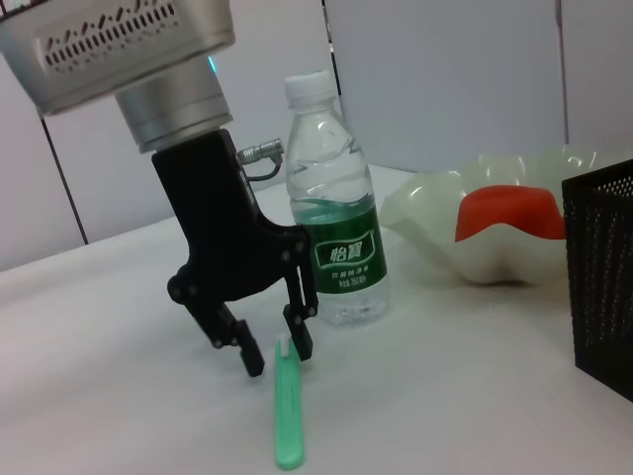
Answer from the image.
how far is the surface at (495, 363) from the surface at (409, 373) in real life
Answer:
50 millimeters
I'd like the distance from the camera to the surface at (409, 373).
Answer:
365 millimeters
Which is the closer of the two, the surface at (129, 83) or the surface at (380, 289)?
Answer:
The surface at (129, 83)
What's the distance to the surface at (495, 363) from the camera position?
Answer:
358 millimeters
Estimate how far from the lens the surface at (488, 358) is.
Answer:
364 millimeters
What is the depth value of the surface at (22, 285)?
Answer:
666 millimeters
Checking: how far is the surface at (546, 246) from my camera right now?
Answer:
384 millimeters
